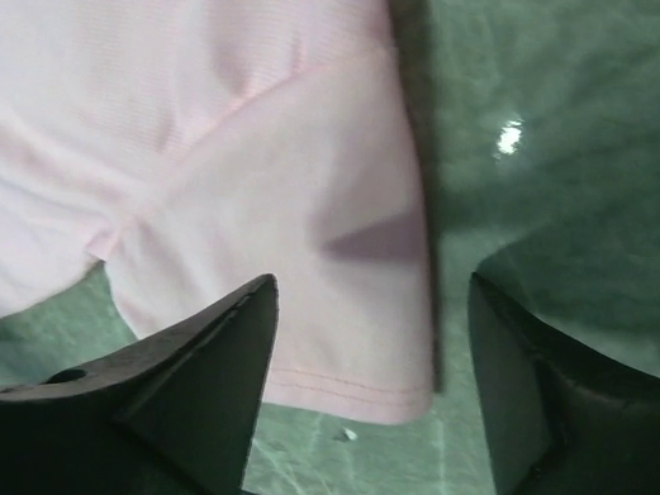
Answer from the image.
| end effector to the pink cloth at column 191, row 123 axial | 55 millimeters |
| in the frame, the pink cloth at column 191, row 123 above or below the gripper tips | Above |
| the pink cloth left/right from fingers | Left 63 millimeters |
